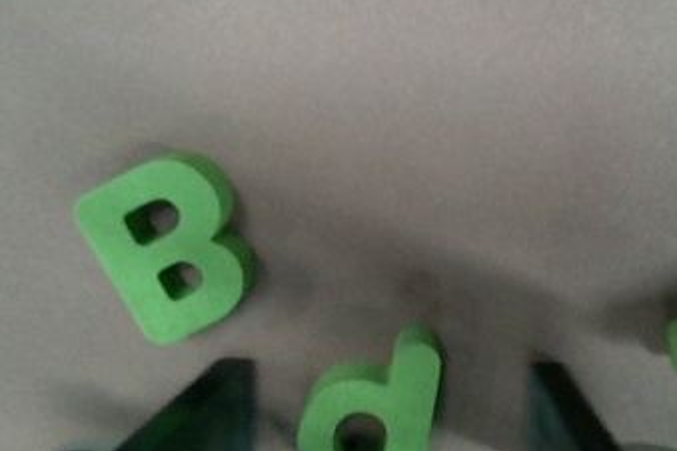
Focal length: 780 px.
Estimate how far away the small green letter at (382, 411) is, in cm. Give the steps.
Physical size ~ 2.3 cm
Edges: (307, 399), (432, 419)
Size in pixels = sqrt((432 - 307)**2 + (419 - 399)**2) = 127 px
Depth = focal length * physical size / size in pixels = 780 * 2.3 / 127 = 14.1 cm
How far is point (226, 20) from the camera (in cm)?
13.7
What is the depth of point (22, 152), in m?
0.141
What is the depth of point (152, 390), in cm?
14.9
